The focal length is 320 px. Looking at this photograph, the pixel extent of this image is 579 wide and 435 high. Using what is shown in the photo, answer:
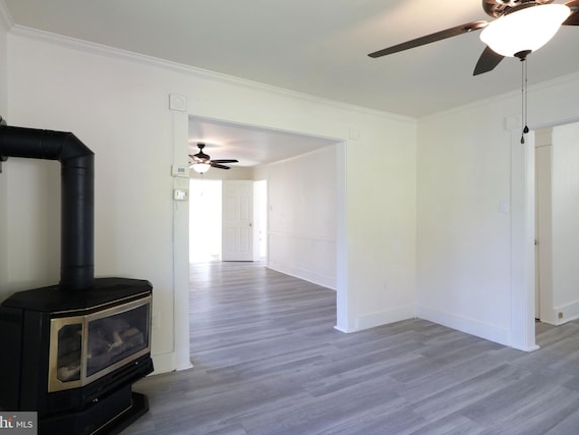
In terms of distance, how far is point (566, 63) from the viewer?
2.60 metres

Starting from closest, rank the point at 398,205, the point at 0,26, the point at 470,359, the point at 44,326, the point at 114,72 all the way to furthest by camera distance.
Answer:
the point at 44,326 < the point at 0,26 < the point at 114,72 < the point at 470,359 < the point at 398,205

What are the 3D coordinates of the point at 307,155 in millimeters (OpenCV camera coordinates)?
(375, -1265, 6544)

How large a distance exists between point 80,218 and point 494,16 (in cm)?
252

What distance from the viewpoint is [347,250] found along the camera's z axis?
12.1 ft

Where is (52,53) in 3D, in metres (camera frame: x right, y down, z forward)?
(-1.69, -1.17, 2.31)

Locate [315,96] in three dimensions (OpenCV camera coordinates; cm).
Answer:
(28, -127, 337)

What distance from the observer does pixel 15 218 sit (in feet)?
7.17

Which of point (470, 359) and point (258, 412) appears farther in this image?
point (470, 359)

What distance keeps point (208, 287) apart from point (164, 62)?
4.09 m

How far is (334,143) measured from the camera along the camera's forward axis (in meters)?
3.77

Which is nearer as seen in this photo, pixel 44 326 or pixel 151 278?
pixel 44 326

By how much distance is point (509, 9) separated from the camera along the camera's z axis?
1.37m

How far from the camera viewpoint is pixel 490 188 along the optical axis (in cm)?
344

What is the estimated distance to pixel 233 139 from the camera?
5.22 m

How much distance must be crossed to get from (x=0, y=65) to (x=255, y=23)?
1.63 m

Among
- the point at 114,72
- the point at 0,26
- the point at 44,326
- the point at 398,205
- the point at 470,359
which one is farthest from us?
the point at 398,205

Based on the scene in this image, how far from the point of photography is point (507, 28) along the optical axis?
1.32m

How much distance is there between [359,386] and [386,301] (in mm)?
1652

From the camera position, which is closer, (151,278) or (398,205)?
(151,278)

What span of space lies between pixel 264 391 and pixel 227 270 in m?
5.25

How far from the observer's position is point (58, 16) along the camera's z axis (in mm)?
2049

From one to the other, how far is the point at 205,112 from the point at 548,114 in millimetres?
3171
